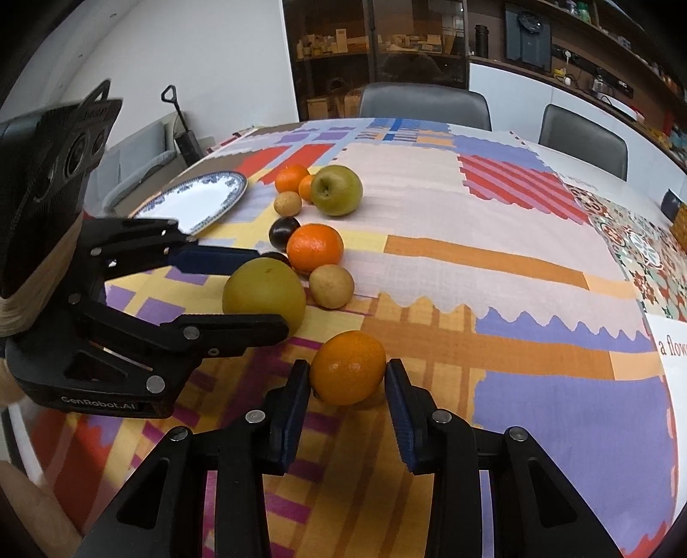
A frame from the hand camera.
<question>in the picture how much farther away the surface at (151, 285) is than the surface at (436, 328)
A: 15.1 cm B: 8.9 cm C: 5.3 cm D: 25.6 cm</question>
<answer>C</answer>
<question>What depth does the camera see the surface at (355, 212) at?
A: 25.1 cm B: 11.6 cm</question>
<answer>A</answer>
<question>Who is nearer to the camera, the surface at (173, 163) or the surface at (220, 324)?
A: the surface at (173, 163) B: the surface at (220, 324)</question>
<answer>B</answer>
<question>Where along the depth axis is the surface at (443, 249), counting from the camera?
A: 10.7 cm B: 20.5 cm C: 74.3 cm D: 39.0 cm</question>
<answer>B</answer>
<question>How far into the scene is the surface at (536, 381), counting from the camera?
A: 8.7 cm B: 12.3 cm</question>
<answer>B</answer>
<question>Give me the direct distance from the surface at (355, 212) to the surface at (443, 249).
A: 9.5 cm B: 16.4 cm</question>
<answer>A</answer>
